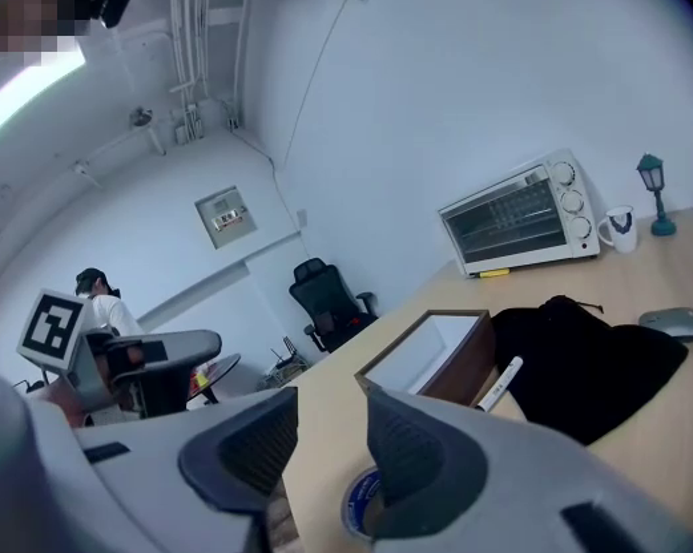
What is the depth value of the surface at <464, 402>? ~0.8 ft
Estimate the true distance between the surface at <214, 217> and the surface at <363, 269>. ~5.2 ft
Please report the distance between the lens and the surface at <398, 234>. ~3.8 ft
